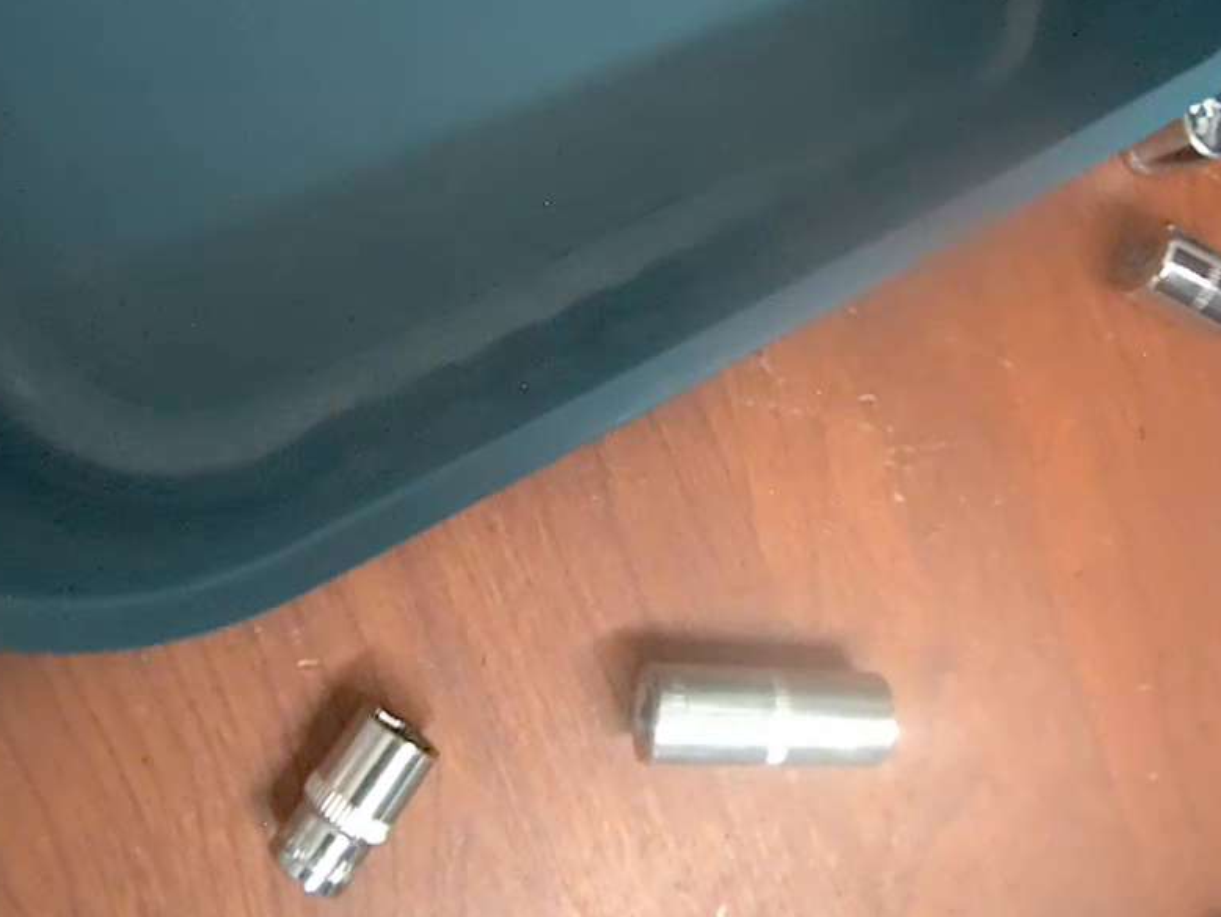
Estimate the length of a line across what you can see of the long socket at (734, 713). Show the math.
True size ≈ 5.0 cm
Edges: (633, 711), (898, 718)
Size in pixels = √((898 − 633)² + (718 − 711)²) = 265 px
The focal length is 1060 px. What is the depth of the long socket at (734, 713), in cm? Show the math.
Depth = focal length × true size ÷ size in pixels = 1060 × 5.0 ÷ 265 = 20.0 cm
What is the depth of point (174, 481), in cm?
16.7
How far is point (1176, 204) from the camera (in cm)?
24.7
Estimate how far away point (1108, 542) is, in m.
0.237
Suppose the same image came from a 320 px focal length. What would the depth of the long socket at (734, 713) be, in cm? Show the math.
Depth = focal length × true size ÷ size in pixels = 320 × 5.0 ÷ 265 = 6.0 cm
